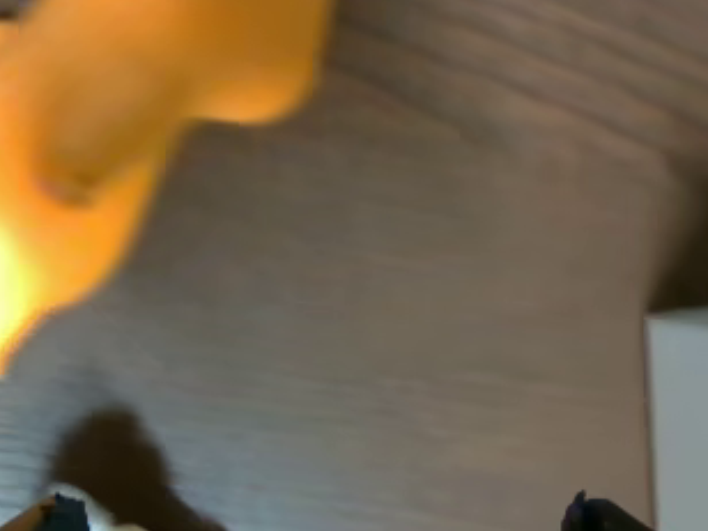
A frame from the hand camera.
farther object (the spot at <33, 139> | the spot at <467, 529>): spot at <467, 529>
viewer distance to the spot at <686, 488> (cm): 25.8
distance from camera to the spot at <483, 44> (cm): 25.5
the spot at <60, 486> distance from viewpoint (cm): 21.9
